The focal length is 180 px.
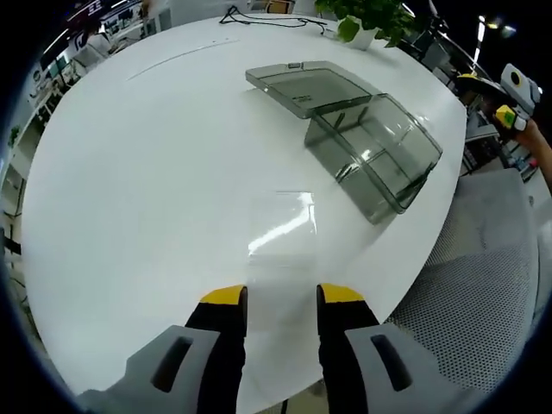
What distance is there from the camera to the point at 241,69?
0.764 feet

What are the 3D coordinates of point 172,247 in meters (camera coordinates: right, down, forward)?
(-0.086, 0.034, 0.125)

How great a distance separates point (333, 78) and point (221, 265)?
28.4cm

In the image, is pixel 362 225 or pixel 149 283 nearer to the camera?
pixel 149 283

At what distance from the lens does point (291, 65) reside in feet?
0.669

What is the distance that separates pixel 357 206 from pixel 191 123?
0.652 ft

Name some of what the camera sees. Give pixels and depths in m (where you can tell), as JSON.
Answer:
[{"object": "clear divider", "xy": [281, 227]}, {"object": "desk", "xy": [129, 172], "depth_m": 0.142}]

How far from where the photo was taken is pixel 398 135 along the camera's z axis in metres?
0.211

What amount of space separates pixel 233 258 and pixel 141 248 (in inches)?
3.32

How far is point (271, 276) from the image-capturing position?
129 millimetres

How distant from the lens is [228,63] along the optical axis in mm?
240

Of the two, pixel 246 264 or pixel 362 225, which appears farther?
pixel 362 225

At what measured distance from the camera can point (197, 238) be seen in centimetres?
13.1

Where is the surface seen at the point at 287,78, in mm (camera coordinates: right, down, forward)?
(10, -167, 194)

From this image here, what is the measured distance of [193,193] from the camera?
14.4 centimetres

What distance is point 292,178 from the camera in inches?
6.42

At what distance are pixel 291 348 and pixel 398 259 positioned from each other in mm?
128

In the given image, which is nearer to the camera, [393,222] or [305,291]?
[305,291]
